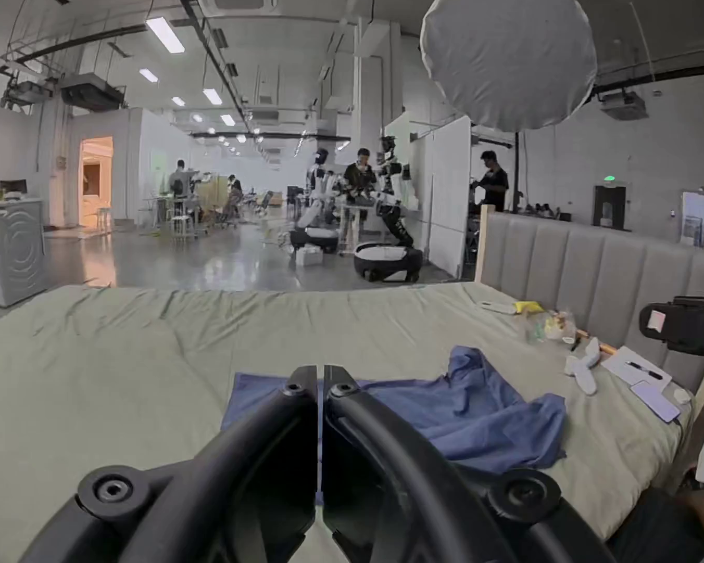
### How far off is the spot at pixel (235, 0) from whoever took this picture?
around 213 centimeters

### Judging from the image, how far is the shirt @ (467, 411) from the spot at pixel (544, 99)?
around 135 centimeters

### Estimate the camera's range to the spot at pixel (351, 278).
around 322 centimeters

